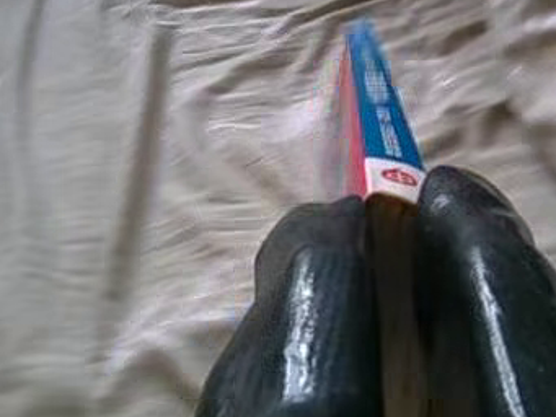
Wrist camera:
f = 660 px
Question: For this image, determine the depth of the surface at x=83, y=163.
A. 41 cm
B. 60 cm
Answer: B

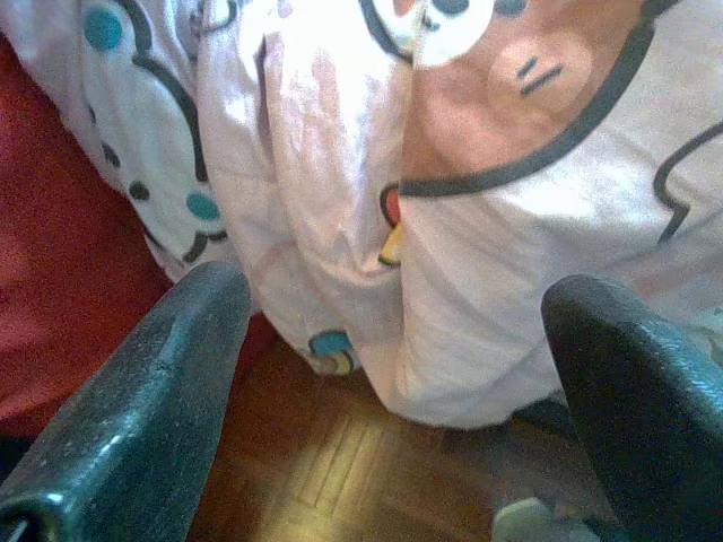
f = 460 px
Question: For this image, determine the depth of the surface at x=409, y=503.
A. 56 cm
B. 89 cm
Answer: A

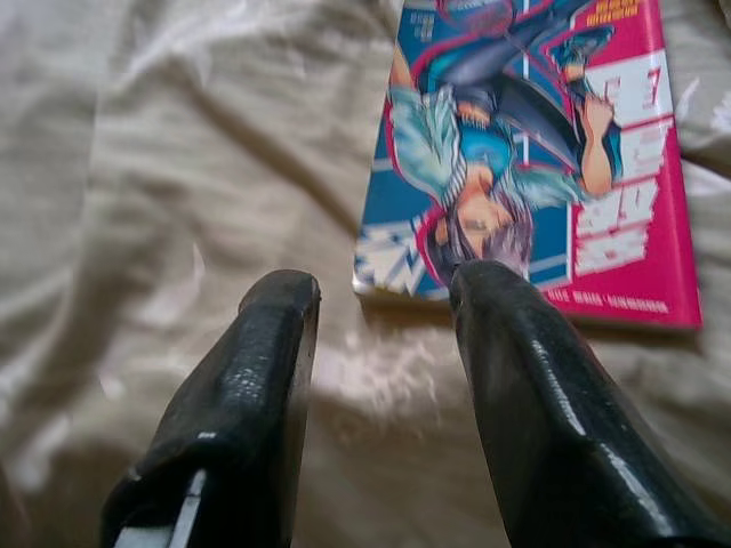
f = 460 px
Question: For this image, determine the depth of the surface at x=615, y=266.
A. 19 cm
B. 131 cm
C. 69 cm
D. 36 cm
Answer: A

